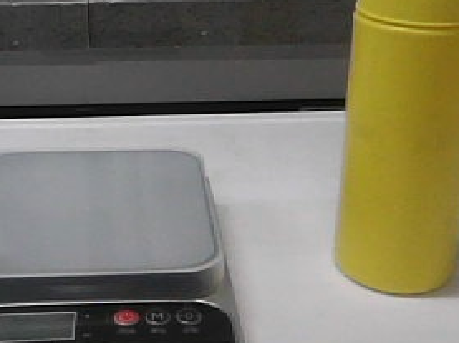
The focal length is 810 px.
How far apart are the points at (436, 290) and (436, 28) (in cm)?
14.0
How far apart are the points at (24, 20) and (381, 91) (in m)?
0.330
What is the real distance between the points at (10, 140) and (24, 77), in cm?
6.3
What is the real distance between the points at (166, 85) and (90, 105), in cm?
6.6
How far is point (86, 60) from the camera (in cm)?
66.4
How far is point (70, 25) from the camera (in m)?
0.632
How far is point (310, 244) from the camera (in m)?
0.477
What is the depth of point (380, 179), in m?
0.402
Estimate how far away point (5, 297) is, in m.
0.384
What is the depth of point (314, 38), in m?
0.639
